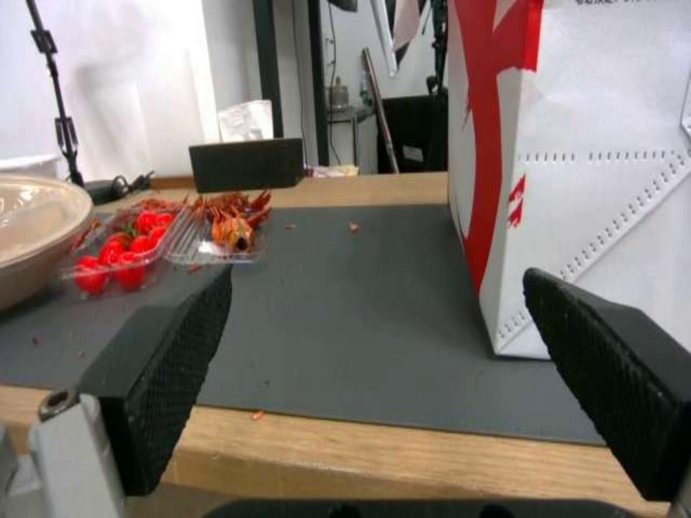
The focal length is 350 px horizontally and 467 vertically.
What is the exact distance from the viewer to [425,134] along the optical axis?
8.269 feet

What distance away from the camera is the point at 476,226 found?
10.58 inches

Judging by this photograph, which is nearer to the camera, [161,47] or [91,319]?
[91,319]

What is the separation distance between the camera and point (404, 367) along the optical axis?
224mm

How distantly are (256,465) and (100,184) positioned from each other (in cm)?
83.3

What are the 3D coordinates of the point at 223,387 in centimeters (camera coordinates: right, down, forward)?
(-7.8, 6.1, 22.1)

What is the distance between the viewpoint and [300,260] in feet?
1.281

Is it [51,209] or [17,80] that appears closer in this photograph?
[51,209]

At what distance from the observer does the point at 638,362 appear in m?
0.077

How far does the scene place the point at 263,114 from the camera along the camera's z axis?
771 millimetres

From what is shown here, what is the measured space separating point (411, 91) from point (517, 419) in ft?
8.638

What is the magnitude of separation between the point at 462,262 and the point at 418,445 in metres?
0.208

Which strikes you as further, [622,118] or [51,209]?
[51,209]

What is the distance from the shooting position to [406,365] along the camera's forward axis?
22.5 cm

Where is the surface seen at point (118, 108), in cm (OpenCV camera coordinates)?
(-57.8, -28.6, 88.0)

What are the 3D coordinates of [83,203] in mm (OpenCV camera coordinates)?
(-309, -48, 408)

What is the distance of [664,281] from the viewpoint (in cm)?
18.6

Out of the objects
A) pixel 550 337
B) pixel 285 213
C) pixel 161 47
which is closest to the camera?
pixel 550 337

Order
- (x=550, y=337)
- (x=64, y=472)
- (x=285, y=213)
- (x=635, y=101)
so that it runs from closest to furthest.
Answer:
(x=64, y=472), (x=550, y=337), (x=635, y=101), (x=285, y=213)

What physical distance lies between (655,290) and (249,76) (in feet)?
3.322

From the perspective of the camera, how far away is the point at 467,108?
289mm

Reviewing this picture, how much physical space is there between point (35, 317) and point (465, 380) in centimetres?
38.5

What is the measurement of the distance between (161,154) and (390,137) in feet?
6.551
